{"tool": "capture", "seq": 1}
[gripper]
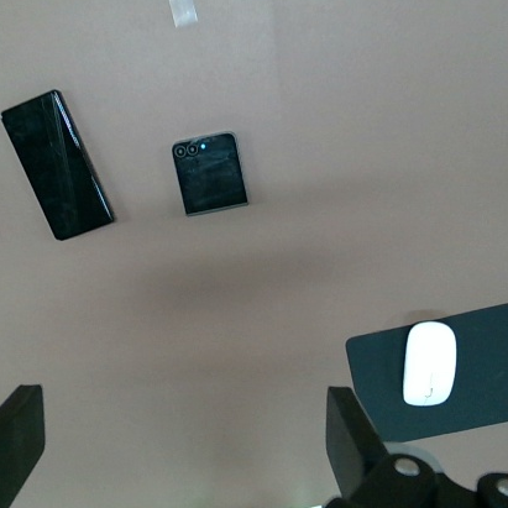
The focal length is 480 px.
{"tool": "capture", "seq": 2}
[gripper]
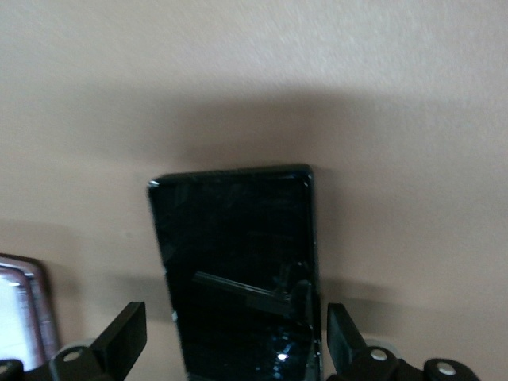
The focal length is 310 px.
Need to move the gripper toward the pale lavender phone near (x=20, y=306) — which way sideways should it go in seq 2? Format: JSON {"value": "left"}
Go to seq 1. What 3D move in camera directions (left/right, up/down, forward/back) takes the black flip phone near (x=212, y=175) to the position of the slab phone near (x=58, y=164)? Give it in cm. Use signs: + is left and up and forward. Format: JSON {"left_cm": 17.1, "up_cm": 1.1, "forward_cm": 0.1}
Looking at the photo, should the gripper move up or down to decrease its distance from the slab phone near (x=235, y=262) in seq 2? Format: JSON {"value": "up"}
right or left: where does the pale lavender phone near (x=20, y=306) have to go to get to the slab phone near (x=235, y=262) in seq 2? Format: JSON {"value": "right"}
